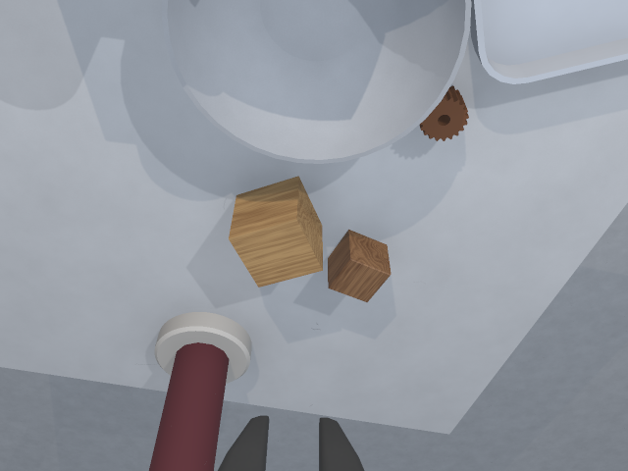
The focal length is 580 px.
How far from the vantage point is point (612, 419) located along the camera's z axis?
2317 mm

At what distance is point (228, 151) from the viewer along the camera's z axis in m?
0.417

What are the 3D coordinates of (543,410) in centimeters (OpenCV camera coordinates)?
(90.5, 69.2, 227.9)

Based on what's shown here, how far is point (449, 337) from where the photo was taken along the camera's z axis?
550 millimetres

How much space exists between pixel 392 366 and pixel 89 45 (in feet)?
1.307

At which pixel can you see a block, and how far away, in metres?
(358, 266), 0.441 metres

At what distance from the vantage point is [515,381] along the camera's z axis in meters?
2.154

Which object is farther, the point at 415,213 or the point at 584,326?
the point at 584,326

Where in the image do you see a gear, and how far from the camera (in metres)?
(446,117), 0.383 metres

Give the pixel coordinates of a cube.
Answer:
[277,233]

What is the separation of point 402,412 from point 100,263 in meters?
0.357

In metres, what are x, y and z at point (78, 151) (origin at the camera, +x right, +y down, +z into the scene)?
(-0.171, -0.061, 0.418)

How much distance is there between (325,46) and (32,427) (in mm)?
2503

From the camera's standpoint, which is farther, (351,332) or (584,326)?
(584,326)

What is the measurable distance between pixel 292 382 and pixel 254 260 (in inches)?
8.95

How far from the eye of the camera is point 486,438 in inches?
95.04

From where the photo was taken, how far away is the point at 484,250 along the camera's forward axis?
1.568ft

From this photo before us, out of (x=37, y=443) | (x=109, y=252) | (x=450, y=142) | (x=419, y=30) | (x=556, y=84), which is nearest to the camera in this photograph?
(x=419, y=30)

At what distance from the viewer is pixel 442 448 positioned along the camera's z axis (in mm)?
2472

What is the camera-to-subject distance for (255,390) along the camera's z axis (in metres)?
0.608
